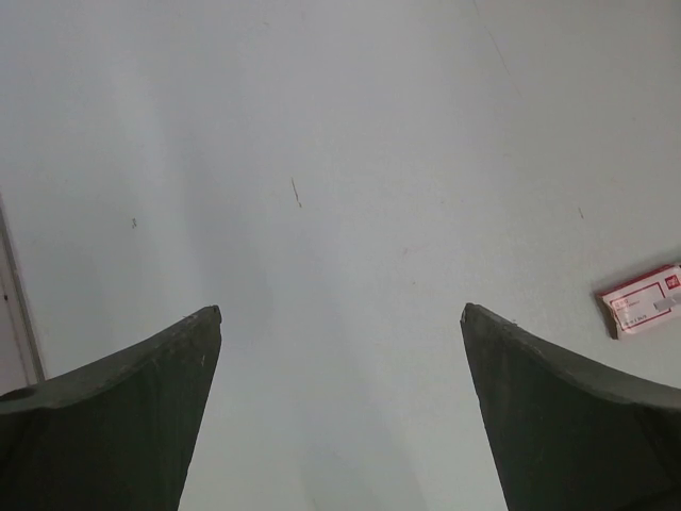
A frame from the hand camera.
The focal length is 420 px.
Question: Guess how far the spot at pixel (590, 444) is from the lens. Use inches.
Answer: 3.0 inches

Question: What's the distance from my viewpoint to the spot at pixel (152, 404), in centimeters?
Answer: 9.7 centimeters

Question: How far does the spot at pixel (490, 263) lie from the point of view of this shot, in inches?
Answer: 13.6 inches

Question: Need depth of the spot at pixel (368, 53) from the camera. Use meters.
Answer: 0.345 meters

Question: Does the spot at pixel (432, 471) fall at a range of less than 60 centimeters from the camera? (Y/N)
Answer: Y

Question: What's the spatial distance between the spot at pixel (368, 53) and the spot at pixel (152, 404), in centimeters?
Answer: 32.8 centimeters

